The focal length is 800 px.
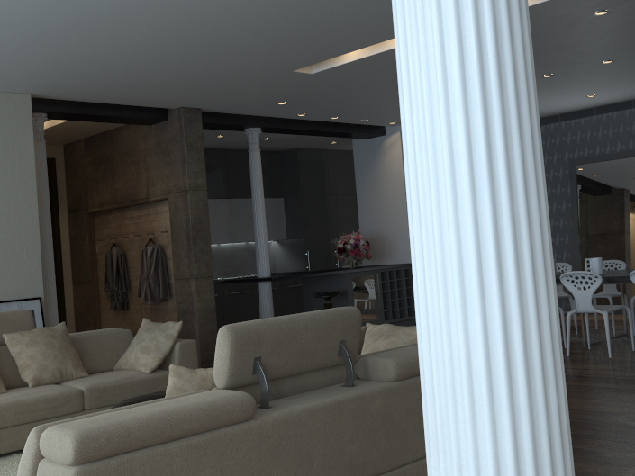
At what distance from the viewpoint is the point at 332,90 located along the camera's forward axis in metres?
8.88

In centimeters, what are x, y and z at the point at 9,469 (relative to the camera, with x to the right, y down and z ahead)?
(-191, 143, 501)

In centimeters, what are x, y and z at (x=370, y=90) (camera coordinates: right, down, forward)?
(61, -168, 904)

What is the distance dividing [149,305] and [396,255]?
3.88 metres

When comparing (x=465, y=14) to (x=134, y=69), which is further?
(x=134, y=69)

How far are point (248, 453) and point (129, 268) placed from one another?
7632 millimetres

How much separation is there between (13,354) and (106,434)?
367 cm

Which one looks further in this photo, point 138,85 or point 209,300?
point 209,300

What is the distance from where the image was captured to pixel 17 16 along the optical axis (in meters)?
5.52

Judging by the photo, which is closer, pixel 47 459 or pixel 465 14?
pixel 465 14

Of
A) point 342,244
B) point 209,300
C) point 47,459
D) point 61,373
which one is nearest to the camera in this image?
point 47,459

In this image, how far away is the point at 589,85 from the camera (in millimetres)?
9805

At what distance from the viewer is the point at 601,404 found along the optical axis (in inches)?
218

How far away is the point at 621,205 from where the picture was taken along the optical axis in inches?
443

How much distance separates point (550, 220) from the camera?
39.8ft

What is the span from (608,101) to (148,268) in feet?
21.9

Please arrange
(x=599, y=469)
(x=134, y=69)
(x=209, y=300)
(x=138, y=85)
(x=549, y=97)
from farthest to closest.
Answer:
(x=549, y=97)
(x=209, y=300)
(x=138, y=85)
(x=134, y=69)
(x=599, y=469)

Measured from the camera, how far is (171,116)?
9.32m

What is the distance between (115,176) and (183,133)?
1.58m

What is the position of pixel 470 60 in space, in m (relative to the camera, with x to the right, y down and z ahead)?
(0.18, -0.21, 0.92)

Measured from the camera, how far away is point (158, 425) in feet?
9.09

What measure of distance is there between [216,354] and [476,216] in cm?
248

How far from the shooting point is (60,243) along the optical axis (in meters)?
11.1
